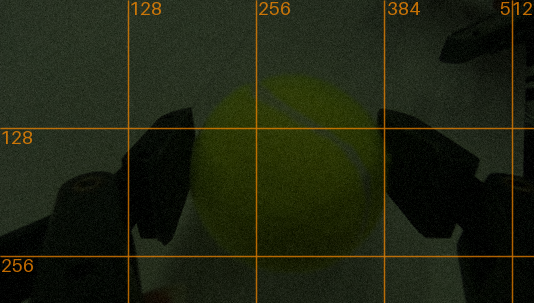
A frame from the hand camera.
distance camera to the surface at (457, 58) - 15.1 centimeters.
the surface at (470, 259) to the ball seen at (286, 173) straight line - 5.3 centimeters.
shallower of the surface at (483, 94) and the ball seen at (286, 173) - The ball seen at (286, 173).
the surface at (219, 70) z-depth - 16.2 centimeters.
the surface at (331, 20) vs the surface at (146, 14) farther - The surface at (331, 20).
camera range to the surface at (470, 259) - 7.0 centimeters.
